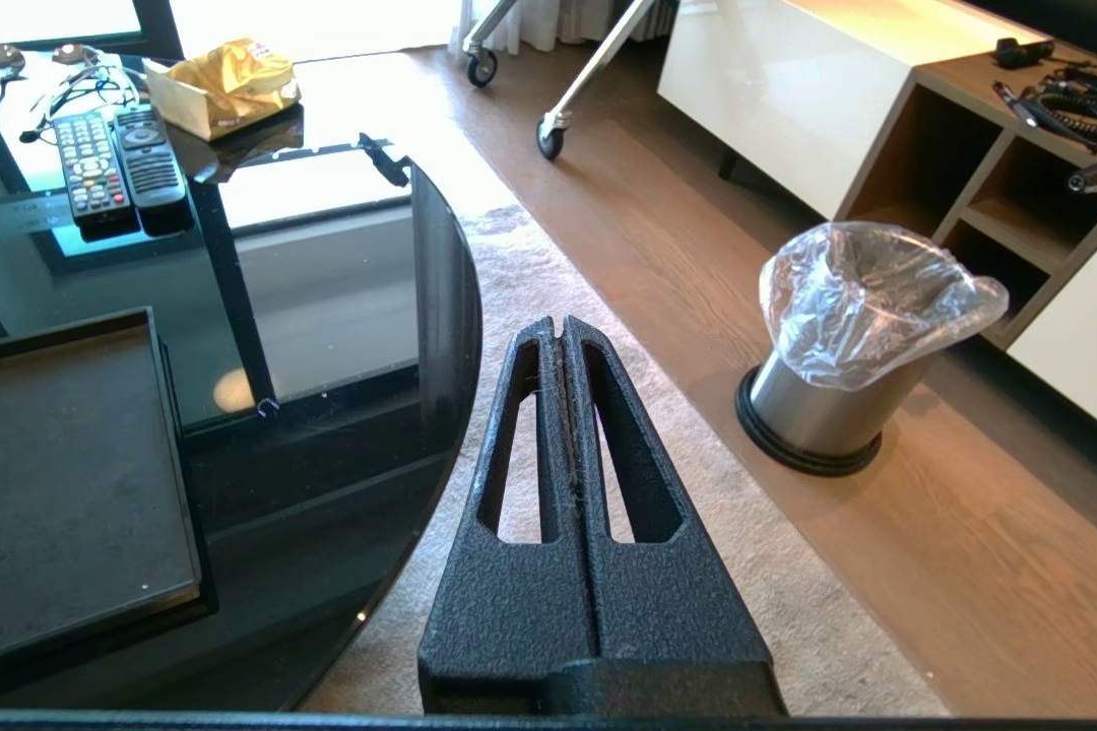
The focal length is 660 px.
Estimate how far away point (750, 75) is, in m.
1.40
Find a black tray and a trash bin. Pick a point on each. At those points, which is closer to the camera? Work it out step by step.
Black tray: pixel (28, 565), depth ≈ 37.4 cm
Trash bin: pixel (895, 316), depth ≈ 79.6 cm
Comparison: 37.4 < 79.6
Closer to the camera: black tray
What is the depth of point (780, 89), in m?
1.34
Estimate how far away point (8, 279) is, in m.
0.54
